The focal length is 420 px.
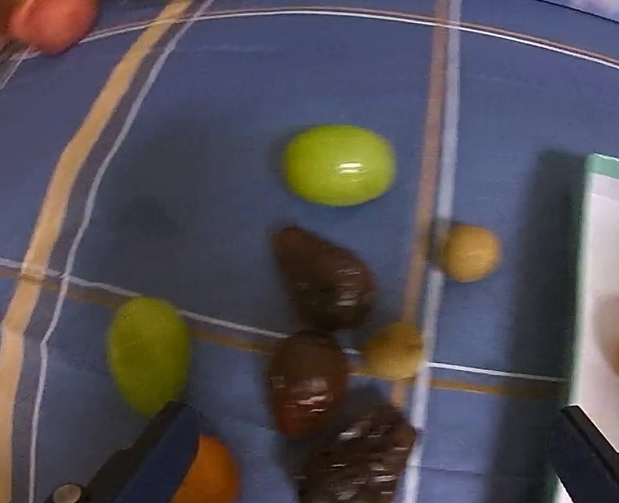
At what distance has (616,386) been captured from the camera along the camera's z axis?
145 mm

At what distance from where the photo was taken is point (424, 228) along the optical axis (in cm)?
19.2

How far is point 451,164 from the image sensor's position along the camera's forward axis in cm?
20.3

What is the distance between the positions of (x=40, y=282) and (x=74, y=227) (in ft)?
0.128

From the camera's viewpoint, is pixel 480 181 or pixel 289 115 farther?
pixel 289 115

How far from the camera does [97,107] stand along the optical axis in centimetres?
26.7

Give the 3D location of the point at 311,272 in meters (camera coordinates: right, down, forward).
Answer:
(0.001, 0.008, 0.168)

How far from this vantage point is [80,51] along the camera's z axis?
1.031 feet

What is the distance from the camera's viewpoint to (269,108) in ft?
0.772

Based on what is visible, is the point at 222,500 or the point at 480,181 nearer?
the point at 222,500

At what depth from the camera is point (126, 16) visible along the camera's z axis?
32.5 cm

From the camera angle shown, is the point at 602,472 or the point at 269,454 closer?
the point at 602,472

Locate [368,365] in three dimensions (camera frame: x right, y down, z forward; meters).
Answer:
(0.023, 0.045, 0.162)

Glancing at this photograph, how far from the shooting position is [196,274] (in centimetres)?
20.1

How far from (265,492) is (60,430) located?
0.384 feet

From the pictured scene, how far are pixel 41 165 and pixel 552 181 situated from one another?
33.0 cm

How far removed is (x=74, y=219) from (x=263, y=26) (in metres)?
0.183

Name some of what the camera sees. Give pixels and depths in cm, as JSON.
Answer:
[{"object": "counter", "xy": [225, 89], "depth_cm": 24.8}]
